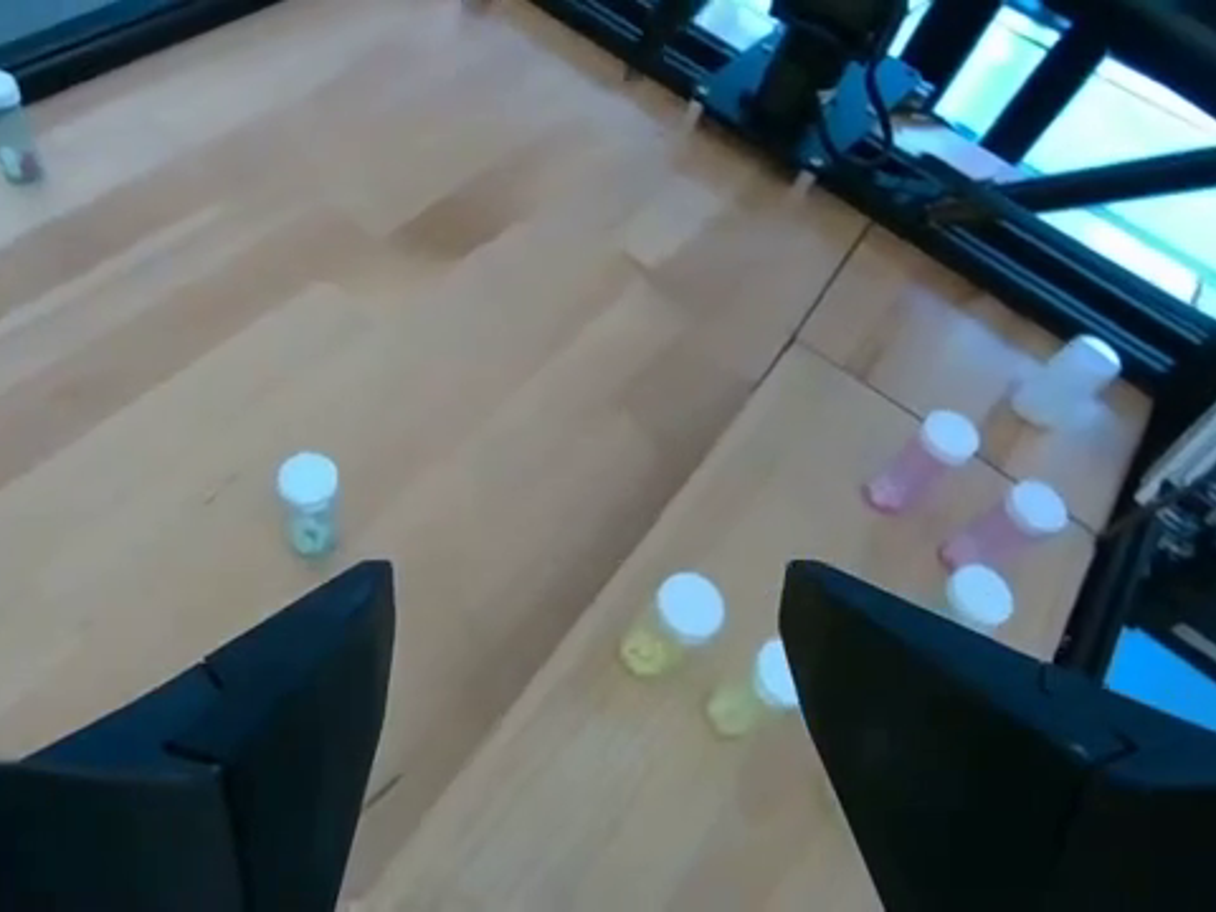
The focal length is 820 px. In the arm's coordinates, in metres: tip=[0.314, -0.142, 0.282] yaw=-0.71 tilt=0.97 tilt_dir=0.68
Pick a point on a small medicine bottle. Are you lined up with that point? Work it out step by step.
Small medicine bottle: pixel (680, 624)
Where the gripper would land, going straight down: (376, 867)
Offset right in the image ≈ 0.101 m
Offset up in the image ≈ 0.079 m
Image right, in the arm's axes = (cos(yaw), sin(yaw)) = (cos(-0.71), sin(-0.71)) = (0.758, -0.652)
Image up, in the arm's axes = (-sin(yaw), cos(yaw)) = (0.652, 0.758)
Move = offset right × image right + offset up × image up = 0.101 × (0.758, -0.652) + 0.079 × (0.652, 0.758) = (0.128, -0.006) m
Target = tip + move = (0.314, -0.142) + (0.128, -0.006) = (0.442, -0.148) m
Length of the move = √(0.128² + (-0.006)²) = 0.128 m
Lined up (within 0.02 m)? 0.128 ≥ 0.02, so no
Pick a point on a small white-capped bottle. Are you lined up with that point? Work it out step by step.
Small white-capped bottle: pixel (307, 477)
Where the gripper would land, going straight down: (376, 867)
Offset right in the image ≈ -0.046 m
Offset up in the image ≈ 0.155 m
Image right, in the arm's axes = (cos(yaw), sin(yaw)) = (cos(-0.71), sin(-0.71)) = (0.758, -0.652)
Image up, in the arm's axes = (-sin(yaw), cos(yaw)) = (0.652, 0.758)
Move = offset right × image right + offset up × image up = -0.046 × (0.758, -0.652) + 0.155 × (0.652, 0.758) = (0.066, 0.147) m
Target = tip + move = (0.314, -0.142) + (0.066, 0.147) = (0.380, 0.005) m
Length of the move = √(0.066² + 0.147²) = 0.161 m
Lined up (within 0.02 m)? 0.161 ≥ 0.02, so no
